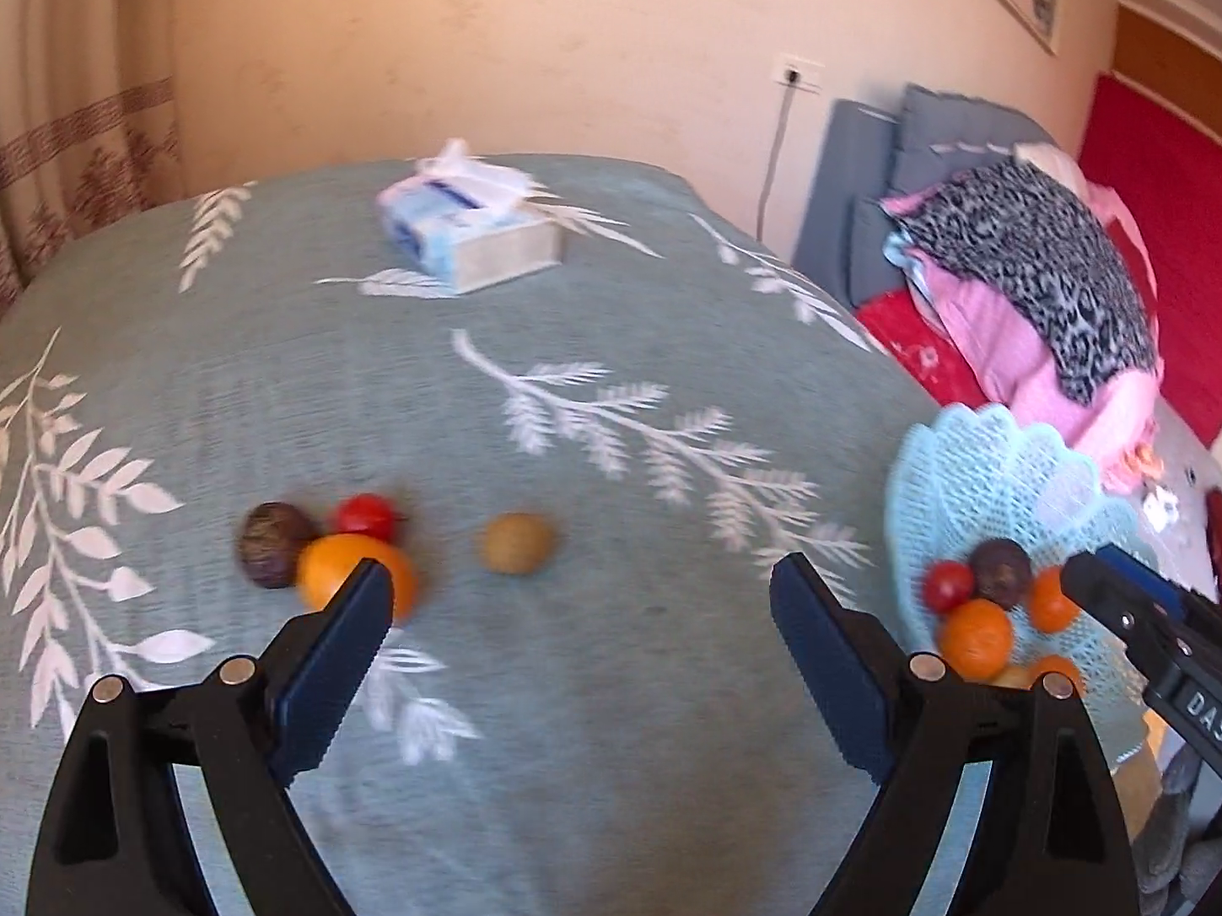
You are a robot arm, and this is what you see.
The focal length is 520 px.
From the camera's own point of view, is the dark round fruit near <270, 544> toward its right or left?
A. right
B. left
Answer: B
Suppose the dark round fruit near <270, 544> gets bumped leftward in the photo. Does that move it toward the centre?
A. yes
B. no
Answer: B
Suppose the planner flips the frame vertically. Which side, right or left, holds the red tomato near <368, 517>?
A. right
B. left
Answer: B
